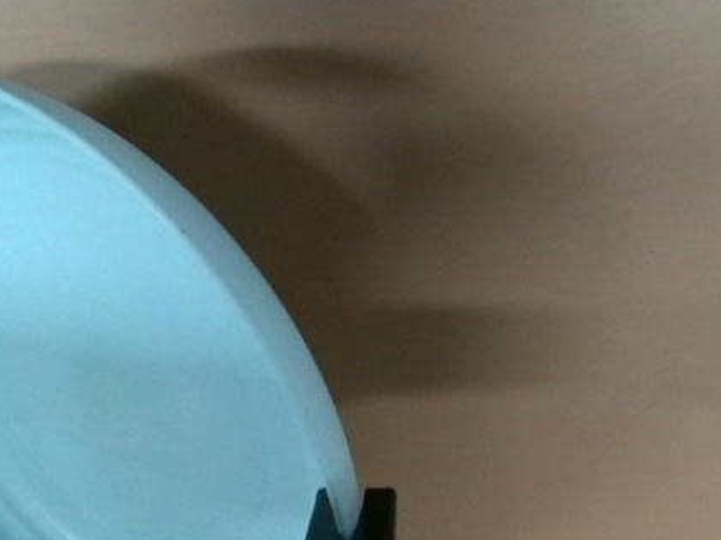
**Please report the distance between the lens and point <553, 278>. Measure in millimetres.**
The camera is 206 millimetres from point <553, 278>.

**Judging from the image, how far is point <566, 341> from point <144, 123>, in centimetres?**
About 15.4 centimetres.

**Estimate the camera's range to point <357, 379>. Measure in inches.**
Around 9.3 inches.

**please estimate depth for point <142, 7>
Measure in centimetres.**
It's 19.8 centimetres away.

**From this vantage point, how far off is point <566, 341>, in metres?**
0.214 metres, roughly.

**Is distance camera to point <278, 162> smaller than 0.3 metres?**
Yep.

